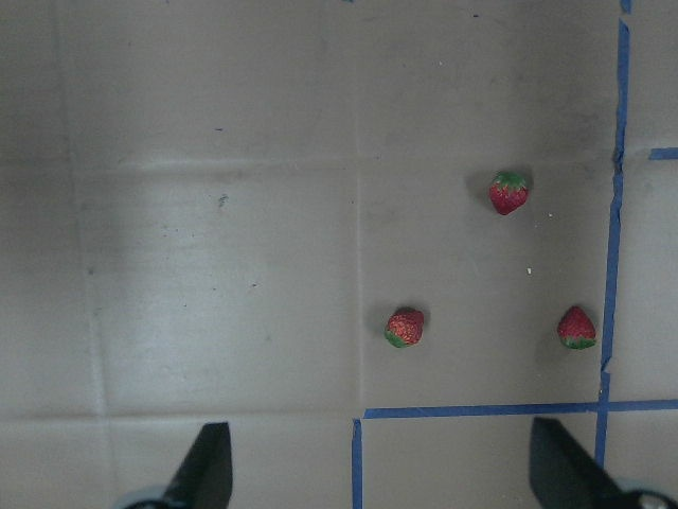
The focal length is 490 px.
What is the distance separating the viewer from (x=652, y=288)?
0.44 metres

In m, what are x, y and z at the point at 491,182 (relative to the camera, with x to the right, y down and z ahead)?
(0.129, -0.063, 0.421)

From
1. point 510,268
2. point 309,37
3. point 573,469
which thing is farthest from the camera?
point 510,268

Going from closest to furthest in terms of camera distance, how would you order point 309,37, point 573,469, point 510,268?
1. point 573,469
2. point 309,37
3. point 510,268

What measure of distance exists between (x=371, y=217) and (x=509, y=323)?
0.16 metres

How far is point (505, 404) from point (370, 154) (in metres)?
0.26

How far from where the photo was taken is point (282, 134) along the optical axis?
416 mm

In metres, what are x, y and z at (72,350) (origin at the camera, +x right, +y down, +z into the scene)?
(-0.242, 0.085, 0.444)

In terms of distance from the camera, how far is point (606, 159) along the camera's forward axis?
1.373ft

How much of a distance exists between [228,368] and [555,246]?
0.31 metres

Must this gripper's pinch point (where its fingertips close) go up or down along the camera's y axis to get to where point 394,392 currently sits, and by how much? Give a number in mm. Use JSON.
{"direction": "down", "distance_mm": 68}

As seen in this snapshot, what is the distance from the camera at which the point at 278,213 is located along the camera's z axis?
16.79 inches

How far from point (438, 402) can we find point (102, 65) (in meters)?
0.41

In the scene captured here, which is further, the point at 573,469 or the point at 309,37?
the point at 309,37

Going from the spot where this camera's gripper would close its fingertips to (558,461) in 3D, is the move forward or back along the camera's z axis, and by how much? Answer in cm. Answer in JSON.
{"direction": "back", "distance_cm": 3.5}

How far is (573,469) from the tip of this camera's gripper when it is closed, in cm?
6.2

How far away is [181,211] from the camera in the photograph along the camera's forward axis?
16.77 inches

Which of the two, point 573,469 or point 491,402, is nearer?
point 573,469

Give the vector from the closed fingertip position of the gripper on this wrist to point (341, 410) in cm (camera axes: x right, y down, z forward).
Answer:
(-1.1, 8.5, 29.5)

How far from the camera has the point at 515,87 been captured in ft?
1.34

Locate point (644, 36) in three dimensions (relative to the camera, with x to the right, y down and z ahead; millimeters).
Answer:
(250, -181, 402)

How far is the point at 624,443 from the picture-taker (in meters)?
0.46

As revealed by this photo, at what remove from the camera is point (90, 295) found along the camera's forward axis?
43.7cm

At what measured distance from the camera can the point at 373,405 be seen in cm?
45.4

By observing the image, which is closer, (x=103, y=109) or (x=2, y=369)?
(x=103, y=109)

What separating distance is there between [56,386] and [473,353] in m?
0.38

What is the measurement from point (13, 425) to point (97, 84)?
1.051 ft
